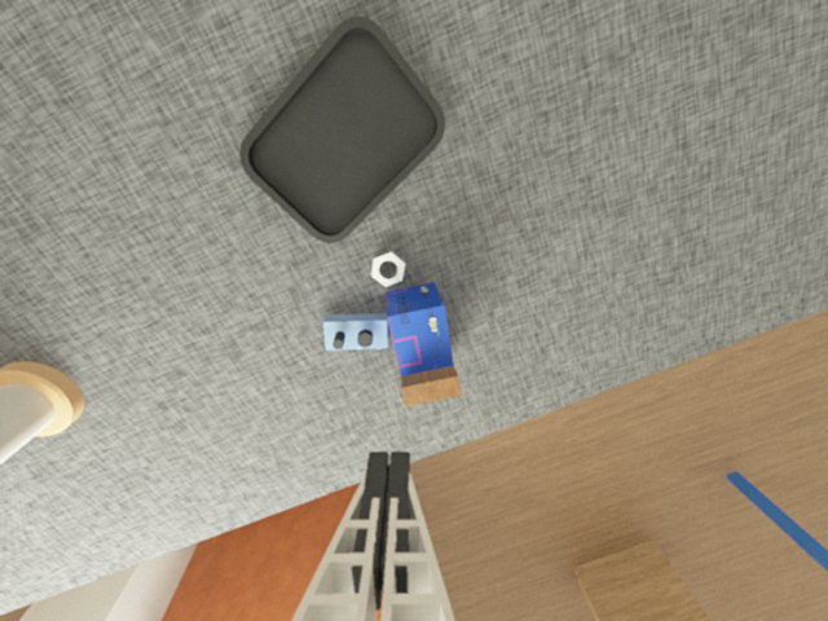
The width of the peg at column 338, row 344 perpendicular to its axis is 1 centimetre.
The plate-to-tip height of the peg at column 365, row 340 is 1 centimetre.
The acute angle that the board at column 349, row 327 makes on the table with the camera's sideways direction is 1°.
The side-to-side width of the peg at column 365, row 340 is 2 centimetres.
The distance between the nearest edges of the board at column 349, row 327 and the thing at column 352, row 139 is 8 centimetres.
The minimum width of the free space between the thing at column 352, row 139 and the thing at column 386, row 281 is 3 centimetres.
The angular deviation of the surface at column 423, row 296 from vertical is 0°.
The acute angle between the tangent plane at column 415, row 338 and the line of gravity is 90°.
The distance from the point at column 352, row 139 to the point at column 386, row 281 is 14 centimetres.
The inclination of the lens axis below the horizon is 66°.
